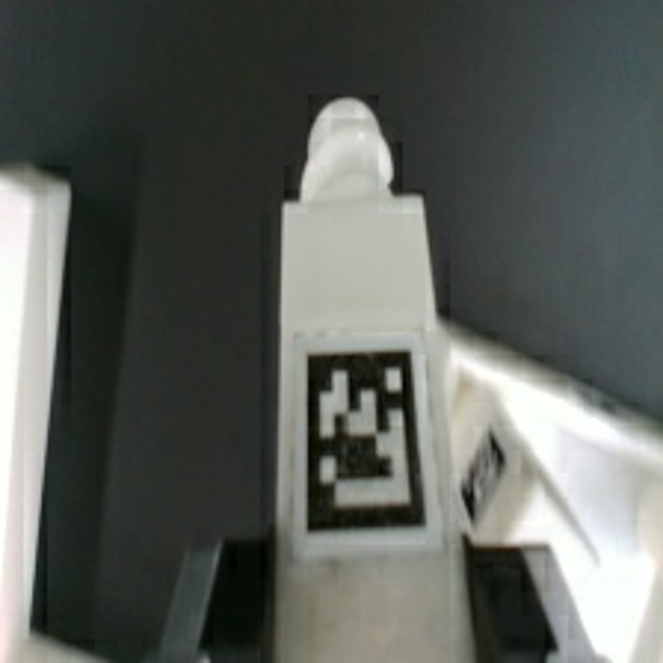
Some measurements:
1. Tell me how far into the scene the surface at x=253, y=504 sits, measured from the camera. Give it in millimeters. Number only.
255
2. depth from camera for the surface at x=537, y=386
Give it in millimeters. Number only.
245
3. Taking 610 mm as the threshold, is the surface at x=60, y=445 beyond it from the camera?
No.
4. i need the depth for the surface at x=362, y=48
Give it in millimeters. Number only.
228
